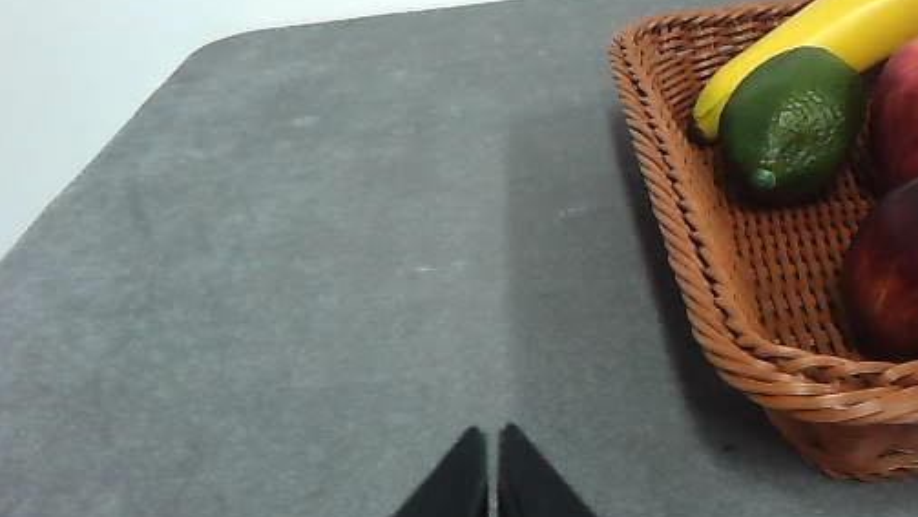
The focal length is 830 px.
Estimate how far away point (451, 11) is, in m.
0.70
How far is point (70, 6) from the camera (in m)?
0.71
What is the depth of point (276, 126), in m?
0.54
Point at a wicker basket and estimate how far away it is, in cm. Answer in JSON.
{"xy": [754, 267], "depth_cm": 32.8}
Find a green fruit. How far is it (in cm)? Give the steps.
Pixel: (791, 121)
Edges: (747, 188), (835, 56)
Apparent size = √((835 − 747)² + (188 − 56)²) = 159 px
Actual size ≈ 6.9 cm
Depth = focal length × actual size ÷ apparent size = 830 × 6.9 ÷ 159 = 36.0 cm
